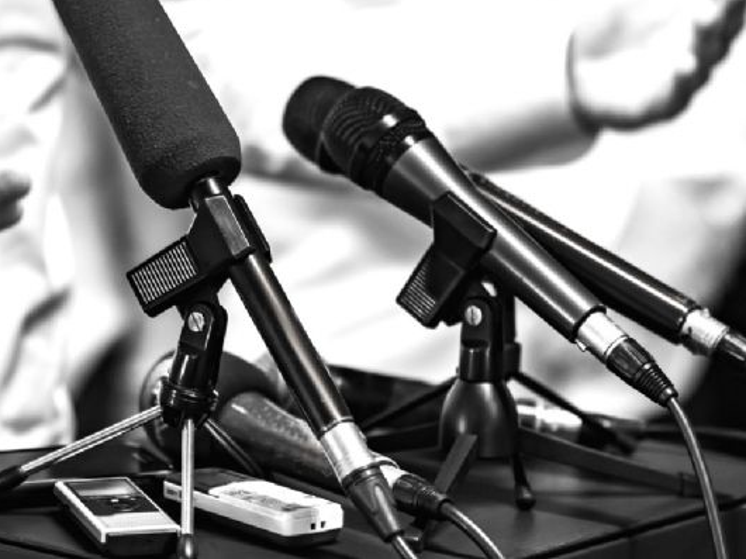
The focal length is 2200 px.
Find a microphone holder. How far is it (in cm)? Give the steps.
Pixel: (490, 375)
Opposite edges: (420, 262), (684, 496)
Size in pixels = sqrt((684 - 420)^2 + (496 - 262)^2) = 353 px
Actual size: about 19.6 cm
Depth = focal length * actual size / size in pixels = 2200 * 19.6 / 353 = 122.2 cm
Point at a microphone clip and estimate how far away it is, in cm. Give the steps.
Pixel: (199, 252)
Opposite edges: (141, 309), (248, 206)
Size in pixels = sqrt((248 - 141)^2 + (309 - 206)^2) = 149 px
Actual size: about 7.2 cm
Depth = focal length * actual size / size in pixels = 2200 * 7.2 / 149 = 106.3 cm
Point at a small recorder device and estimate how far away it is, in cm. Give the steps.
Pixel: (261, 507)
Opposite edges: (165, 480), (339, 528)
Size in pixels = sqrt((339 - 165)^2 + (528 - 480)^2) = 180 px
Actual size: about 8.9 cm
Depth = focal length * actual size / size in pixels = 2200 * 8.9 / 180 = 108.8 cm
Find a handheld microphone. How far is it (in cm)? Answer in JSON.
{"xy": [179, 138], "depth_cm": 107.8}
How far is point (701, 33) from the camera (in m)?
1.590
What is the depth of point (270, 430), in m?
1.217
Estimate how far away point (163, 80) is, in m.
1.107
